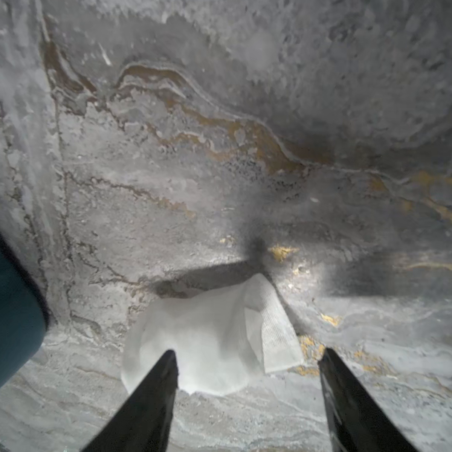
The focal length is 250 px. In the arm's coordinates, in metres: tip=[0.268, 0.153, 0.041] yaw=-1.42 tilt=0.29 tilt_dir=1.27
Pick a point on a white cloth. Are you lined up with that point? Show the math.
White cloth: at (228, 332)
Spot straight below the gripper: (252, 365)
Offset right in the picture ≈ -0.012 m
Offset up in the picture ≈ 0.006 m
Picture right, in the arm's axes = (cos(yaw), sin(yaw)) = (cos(-1.42), sin(-1.42)) = (0.150, -0.989)
Picture up, in the arm's axes = (-sin(yaw), cos(yaw)) = (0.989, 0.150)
Move = offset right · picture right + offset up · picture up = -0.012 · (0.150, -0.989) + 0.006 · (0.989, 0.150) = (0.004, 0.013) m
Target = tip + move = (0.268, 0.153) + (0.004, 0.013) = (0.272, 0.166) m
Length of the move = √(0.004² + 0.013²) = 0.014 m
Lined up (within 0.02 m)? 0.014 < 0.02, so yes
